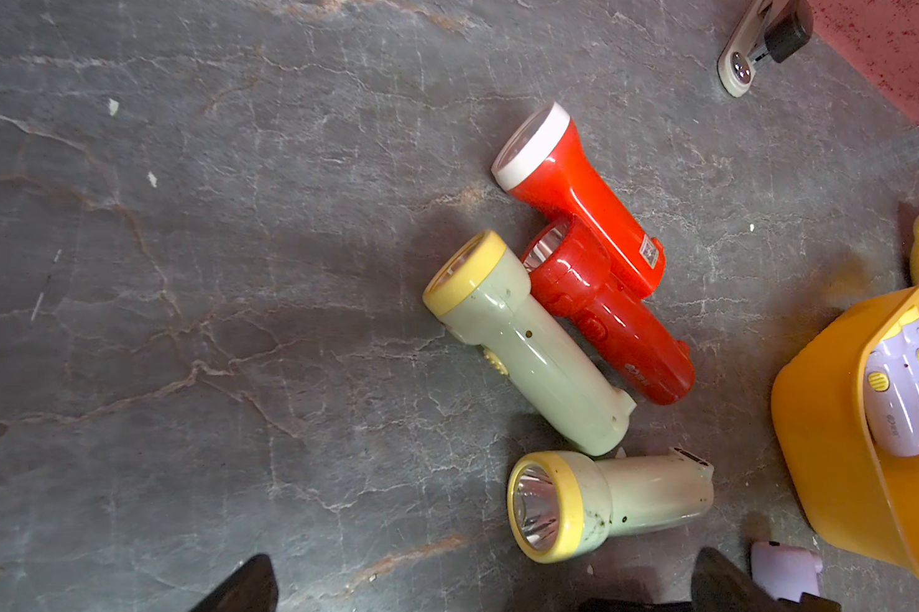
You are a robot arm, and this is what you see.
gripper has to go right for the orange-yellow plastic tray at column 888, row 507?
Yes
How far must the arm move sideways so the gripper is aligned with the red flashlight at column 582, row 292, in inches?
2.0 inches to the right, roughly.
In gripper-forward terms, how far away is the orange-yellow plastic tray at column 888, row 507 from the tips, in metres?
0.130 metres.
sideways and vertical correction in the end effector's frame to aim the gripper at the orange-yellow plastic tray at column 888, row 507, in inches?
It's 10.2 inches to the right and 4.9 inches down in the gripper's frame.
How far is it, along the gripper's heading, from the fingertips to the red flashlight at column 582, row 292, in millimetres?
Roughly 136 millimetres ahead of the tips.
